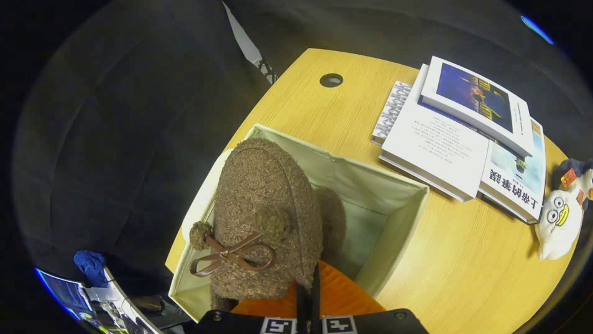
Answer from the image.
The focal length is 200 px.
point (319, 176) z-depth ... 11 inches.
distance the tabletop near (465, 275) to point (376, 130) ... 14 inches.
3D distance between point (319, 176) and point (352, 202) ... 3 inches.
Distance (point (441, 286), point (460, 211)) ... 6 inches.
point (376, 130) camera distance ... 13 inches.
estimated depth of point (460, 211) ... 10 inches.
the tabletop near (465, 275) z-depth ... 8 inches.
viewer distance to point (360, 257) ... 11 inches.
